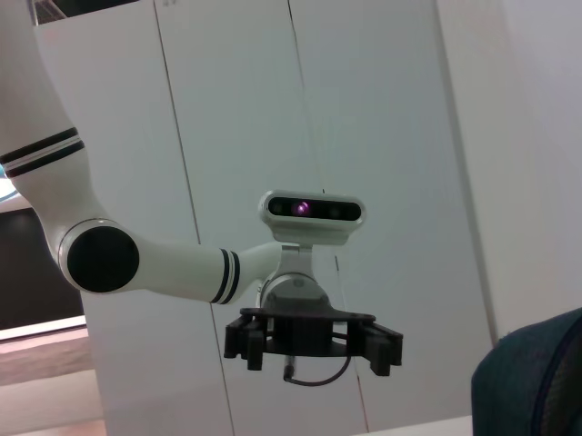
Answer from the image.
Operator: Of the two, pixel column 11, row 329 and pixel column 482, row 280, which one is farther back?
A: pixel column 482, row 280 B: pixel column 11, row 329
Robot: B: pixel column 11, row 329
Operator: What's the z-distance of pixel column 156, row 407 from the camera?
A: 1.61 m B: 2.87 m
Robot: A: 1.61 m
Operator: Depth reading at pixel column 450, row 398?
A: 6.89 m B: 1.46 m C: 3.17 m
Robot: B: 1.46 m
Operator: What's the distance to pixel column 262, row 35 from the camera position?
A: 1.56 m B: 3.08 m
Robot: A: 1.56 m
